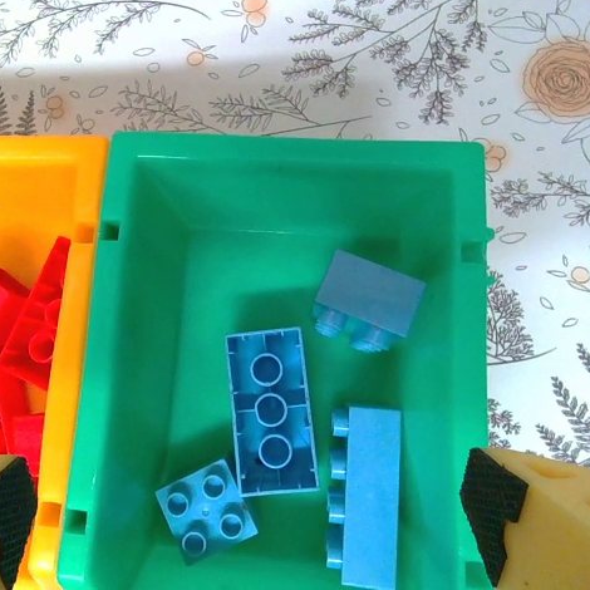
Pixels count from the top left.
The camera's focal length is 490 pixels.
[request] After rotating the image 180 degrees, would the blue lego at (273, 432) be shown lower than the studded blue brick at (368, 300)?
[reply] No
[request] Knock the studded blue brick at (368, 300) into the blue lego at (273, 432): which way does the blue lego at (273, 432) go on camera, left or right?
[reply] Left
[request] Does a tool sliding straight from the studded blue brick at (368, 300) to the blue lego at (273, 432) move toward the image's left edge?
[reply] Yes
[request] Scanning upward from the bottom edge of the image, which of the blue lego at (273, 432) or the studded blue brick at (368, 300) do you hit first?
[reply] The blue lego
